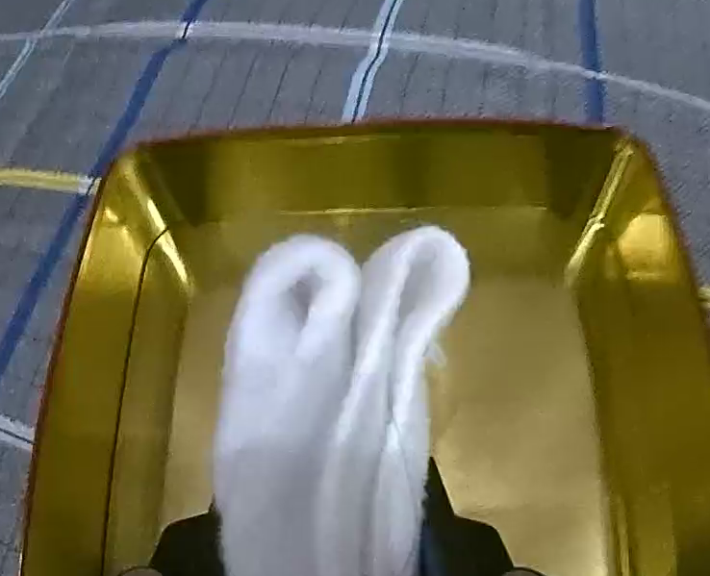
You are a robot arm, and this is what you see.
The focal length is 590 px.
<question>Could you estimate how far point (79, 431) is from the camera? Tell me briefly.</question>
<answer>I'd estimate 0.150 meters.</answer>
<question>Is point (94, 296) less than 0.2 meters away from where the picture was taken?</question>
<answer>Yes.</answer>
<question>Point (195, 330) — depth? Tell me briefly.</question>
<answer>I'd say 0.197 meters.</answer>
<question>From the camera, how far is point (230, 203)? Tell me briefly.</question>
<answer>Maybe 0.204 meters.</answer>
<question>Tell me how far into the scene point (147, 50) sits, measured from the camera. Tell me briefly.</question>
<answer>Point (147, 50) sits about 0.277 meters away.</answer>
<question>What is the depth value of point (269, 121)? Tell me briefly.</question>
<answer>Roughly 0.244 meters from the viewpoint.</answer>
